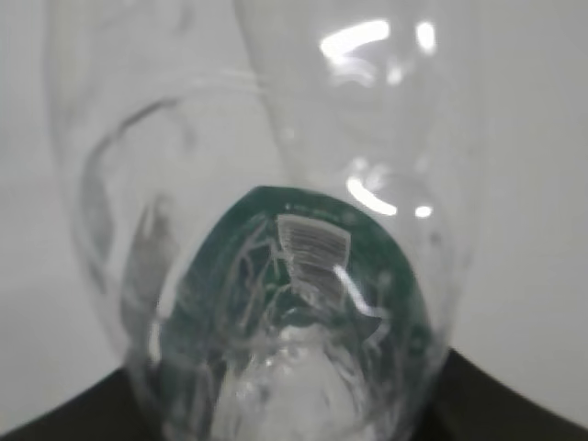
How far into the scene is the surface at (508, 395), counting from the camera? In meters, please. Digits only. 0.070
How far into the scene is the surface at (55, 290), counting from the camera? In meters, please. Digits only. 0.264
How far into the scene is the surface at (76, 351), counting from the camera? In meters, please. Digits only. 0.267
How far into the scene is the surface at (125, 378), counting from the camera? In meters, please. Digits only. 0.075
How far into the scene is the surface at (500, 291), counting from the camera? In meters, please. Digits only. 0.343
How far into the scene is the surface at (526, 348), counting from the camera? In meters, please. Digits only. 0.342
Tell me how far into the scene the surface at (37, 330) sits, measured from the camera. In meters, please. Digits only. 0.248
